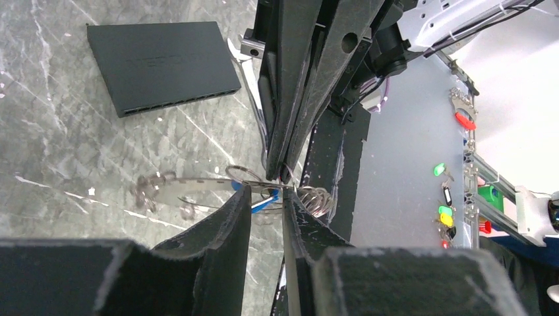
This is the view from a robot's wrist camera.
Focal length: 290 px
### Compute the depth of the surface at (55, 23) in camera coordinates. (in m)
approximately 0.311 metres

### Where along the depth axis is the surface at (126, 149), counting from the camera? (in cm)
approximately 32.4 centimetres

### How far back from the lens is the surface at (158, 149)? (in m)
approximately 0.344 metres

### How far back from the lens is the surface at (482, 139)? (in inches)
approximately 58.3 inches

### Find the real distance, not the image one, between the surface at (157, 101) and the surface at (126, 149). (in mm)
approximately 65 millimetres

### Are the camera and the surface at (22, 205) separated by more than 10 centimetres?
yep

